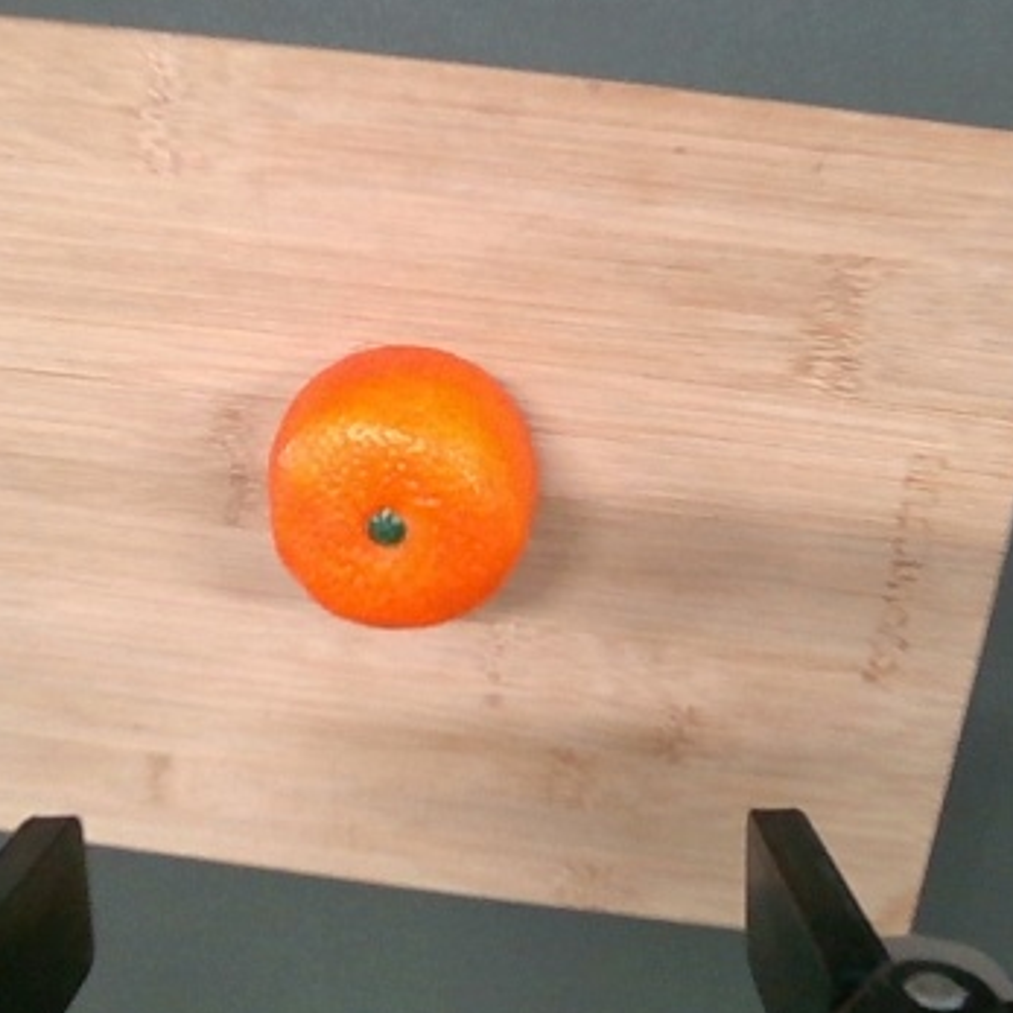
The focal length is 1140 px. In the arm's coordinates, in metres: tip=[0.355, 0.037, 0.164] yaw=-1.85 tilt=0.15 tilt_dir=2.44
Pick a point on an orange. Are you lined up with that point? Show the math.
Orange: at (404, 459)
Going straight down, the gripper lands at: (479, 614)
Gap right in the picture ≈ -0.016 m
Gap up in the picture ≈ 0.040 m
Picture right, in the arm's axes = (cos(yaw), sin(yaw)) = (cos(-1.85), sin(-1.85)) = (-0.276, -0.961)
Picture up, in the arm's axes = (-sin(yaw), cos(yaw)) = (0.961, -0.276)
Move = gap right × picture right + gap up × picture up = -0.016 × (-0.276, -0.961) + 0.040 × (0.961, -0.276) = (0.043, 0.004) m
Goal = tip + move = (0.355, 0.037) + (0.043, 0.004) = (0.398, 0.041) m
Length of the move = √(0.043² + 0.004²) = 0.043 m
Lined up (within 0.02 m)? 0.043 ≥ 0.02, so no
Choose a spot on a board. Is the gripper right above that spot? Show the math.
Board: at (766, 322)
Going straight down, the gripper lands at: (479, 614)
Gap right in the picture ≈ 0.073 m
Gap up in the picture ≈ 0.065 m
Picture right, in the arm's axes = (cos(yaw), sin(yaw)) = (cos(-1.85), sin(-1.85)) = (-0.276, -0.961)
Picture up, in the arm's axes = (-sin(yaw), cos(yaw)) = (0.961, -0.276)
Move = gap right × picture right + gap up × picture up = 0.073 × (-0.276, -0.961) + 0.065 × (0.961, -0.276) = (0.042, -0.088) m
Goal = tip + move = (0.355, 0.037) + (0.042, -0.088) = (0.397, -0.051) m
Length of the move = √(0.042² + (-0.088)²) = 0.098 m
Lined up (within 0.02 m)? 0.098 ≥ 0.02, so no
